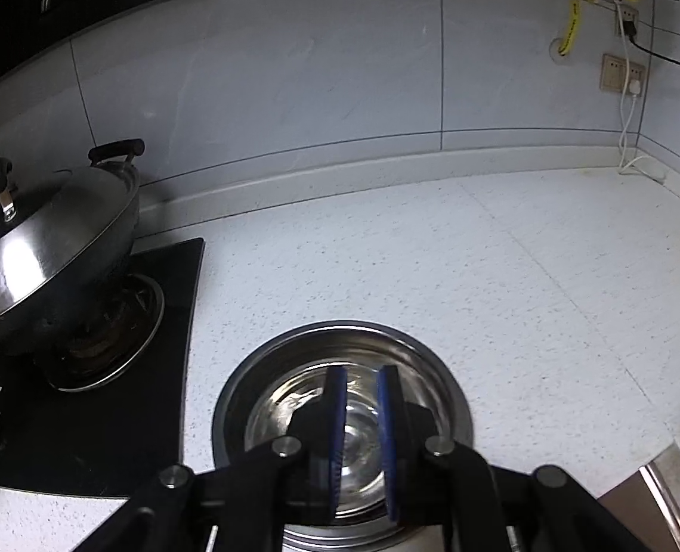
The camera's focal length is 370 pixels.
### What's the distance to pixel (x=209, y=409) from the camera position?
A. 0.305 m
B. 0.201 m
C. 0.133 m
A

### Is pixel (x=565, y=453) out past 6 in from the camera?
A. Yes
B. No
A

